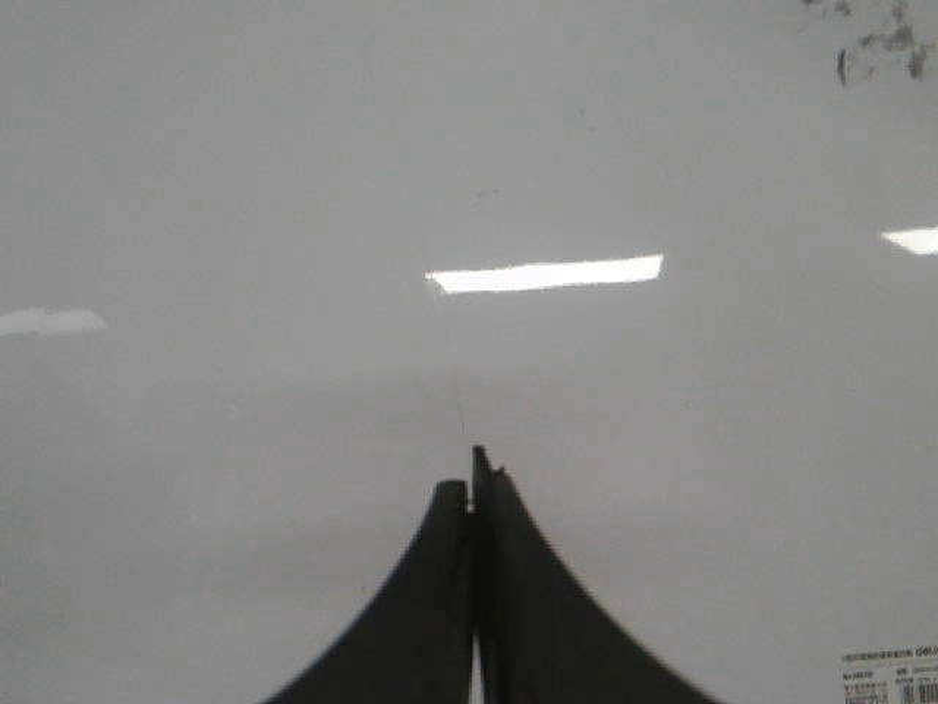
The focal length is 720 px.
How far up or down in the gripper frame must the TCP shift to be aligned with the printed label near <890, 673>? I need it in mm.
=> Down by 182 millimeters
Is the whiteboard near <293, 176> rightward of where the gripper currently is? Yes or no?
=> No
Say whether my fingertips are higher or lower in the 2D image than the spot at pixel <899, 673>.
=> Higher
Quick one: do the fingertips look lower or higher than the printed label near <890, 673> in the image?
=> Higher
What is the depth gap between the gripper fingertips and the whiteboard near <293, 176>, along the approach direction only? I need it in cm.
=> Approximately 22.7 centimeters
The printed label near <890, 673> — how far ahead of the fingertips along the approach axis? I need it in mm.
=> Approximately 151 millimeters
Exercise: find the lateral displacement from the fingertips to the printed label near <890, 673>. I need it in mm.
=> Right by 184 millimeters
